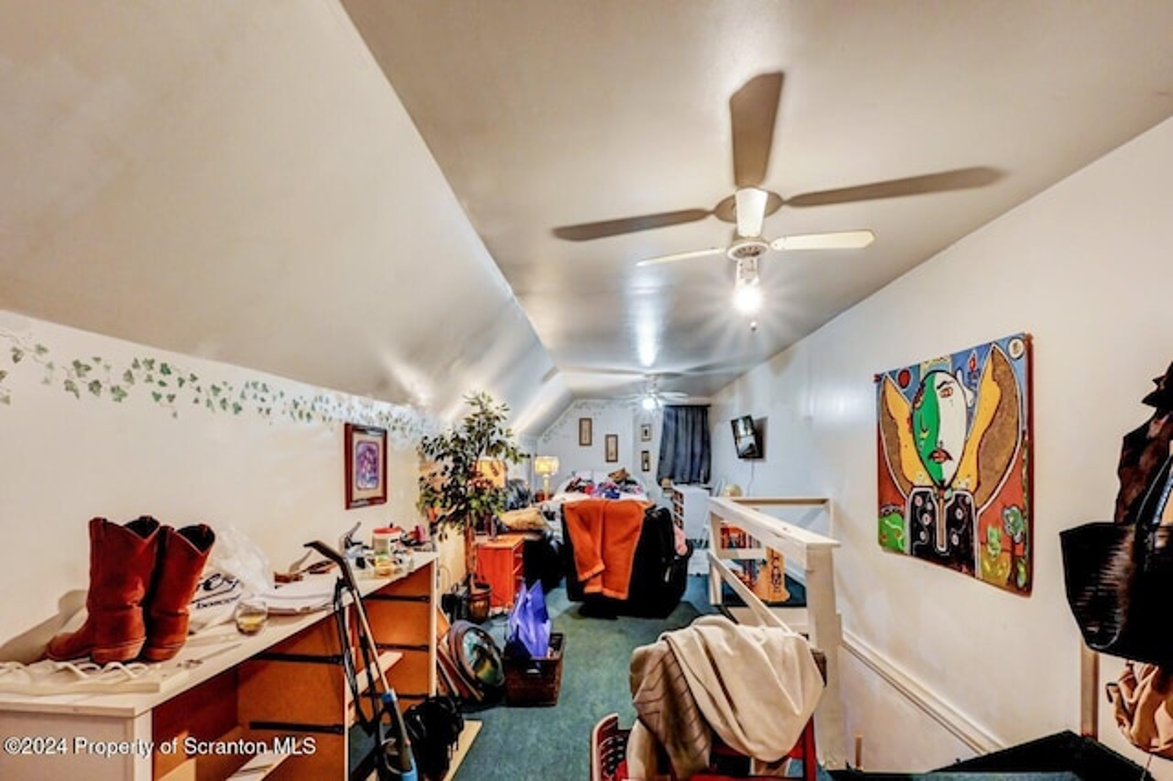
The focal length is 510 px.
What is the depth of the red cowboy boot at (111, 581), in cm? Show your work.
Edges: (112, 521), (94, 662)
Physical size: about 31.6 cm
Size in the image = sqrt((112 - 94)^2 + (662 - 521)^2) = 142 px
Depth = focal length * physical size / size in the image = 510 * 31.6 / 142 = 113.5 cm
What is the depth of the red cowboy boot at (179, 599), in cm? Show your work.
Edges: (193, 525), (153, 662)
Physical size: about 33.5 cm
Size in the image = sqrt((193 - 153)^2 + (662 - 525)^2) = 143 px
Depth = focal length * physical size / size in the image = 510 * 33.5 / 143 = 119.5 cm
